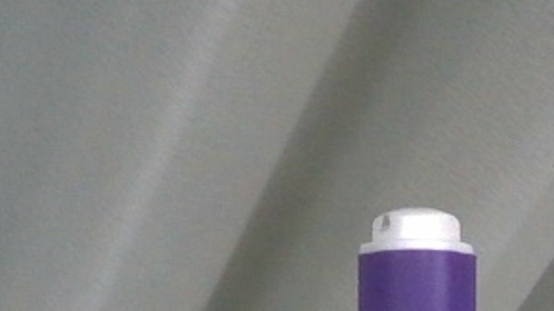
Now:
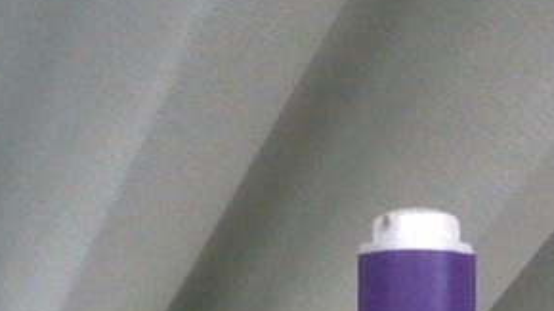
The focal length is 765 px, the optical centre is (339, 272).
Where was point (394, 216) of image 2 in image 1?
moved
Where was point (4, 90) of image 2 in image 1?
out of view
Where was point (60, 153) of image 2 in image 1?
out of view
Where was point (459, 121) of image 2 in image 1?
out of view
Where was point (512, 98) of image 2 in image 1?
out of view
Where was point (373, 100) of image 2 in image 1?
out of view
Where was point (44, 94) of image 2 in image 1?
out of view
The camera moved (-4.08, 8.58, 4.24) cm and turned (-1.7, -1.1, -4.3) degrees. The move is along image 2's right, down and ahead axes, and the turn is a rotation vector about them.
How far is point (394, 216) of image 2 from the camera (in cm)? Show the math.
Same point in image 1: it moved, so can't triangulate
Depth by eye ≈ 9.5 cm
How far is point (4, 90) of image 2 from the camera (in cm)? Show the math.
Same point in image 1: out of view, so can't triangulate
Depth by eye ≈ 31.7 cm
